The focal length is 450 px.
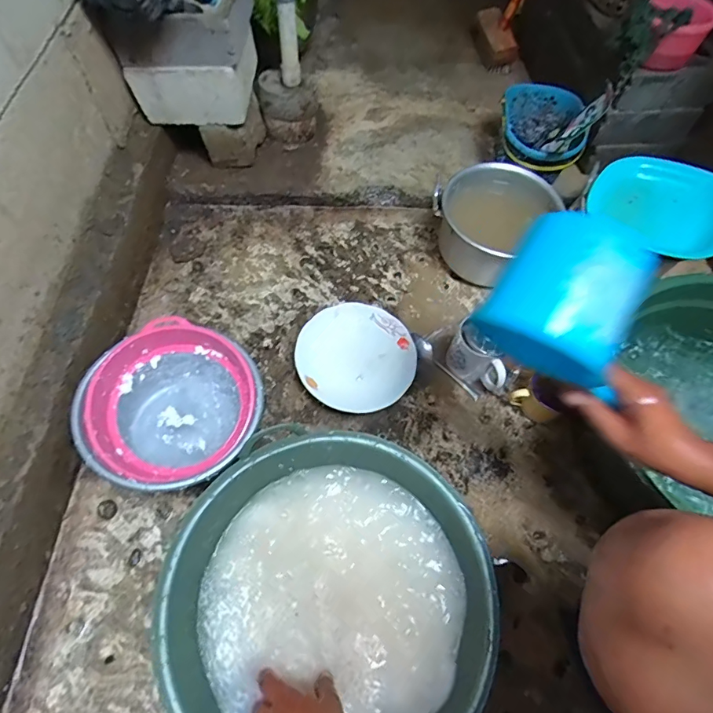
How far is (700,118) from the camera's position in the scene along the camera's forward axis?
2.874 feet

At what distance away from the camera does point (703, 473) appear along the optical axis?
0.40 metres

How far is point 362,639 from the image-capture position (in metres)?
0.52

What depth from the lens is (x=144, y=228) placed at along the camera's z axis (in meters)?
0.79

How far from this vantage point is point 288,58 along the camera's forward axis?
2.783 ft

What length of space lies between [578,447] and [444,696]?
405 mm

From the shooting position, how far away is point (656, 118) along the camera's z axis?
2.797ft

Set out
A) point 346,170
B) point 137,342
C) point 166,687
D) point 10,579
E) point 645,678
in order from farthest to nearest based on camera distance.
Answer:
point 346,170, point 137,342, point 10,579, point 166,687, point 645,678

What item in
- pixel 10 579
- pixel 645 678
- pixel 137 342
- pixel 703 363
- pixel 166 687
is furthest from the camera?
pixel 703 363

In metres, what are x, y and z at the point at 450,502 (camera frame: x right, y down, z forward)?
(0.114, 0.177, 0.548)

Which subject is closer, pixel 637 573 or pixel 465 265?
pixel 637 573

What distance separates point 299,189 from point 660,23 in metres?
0.67

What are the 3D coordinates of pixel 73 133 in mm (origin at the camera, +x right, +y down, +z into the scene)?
(-410, -322, 650)

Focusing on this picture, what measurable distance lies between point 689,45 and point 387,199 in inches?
22.17

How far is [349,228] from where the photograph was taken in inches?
35.31

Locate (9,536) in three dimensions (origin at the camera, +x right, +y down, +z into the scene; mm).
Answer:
(-390, 202, 504)

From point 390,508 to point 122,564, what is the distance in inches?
14.37

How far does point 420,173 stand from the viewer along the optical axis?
0.94 meters

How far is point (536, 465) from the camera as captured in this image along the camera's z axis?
2.313 ft

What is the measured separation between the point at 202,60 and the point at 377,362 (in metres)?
0.56

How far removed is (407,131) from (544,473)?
78.2cm

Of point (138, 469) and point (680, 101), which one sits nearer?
point (138, 469)

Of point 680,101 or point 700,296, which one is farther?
point 680,101
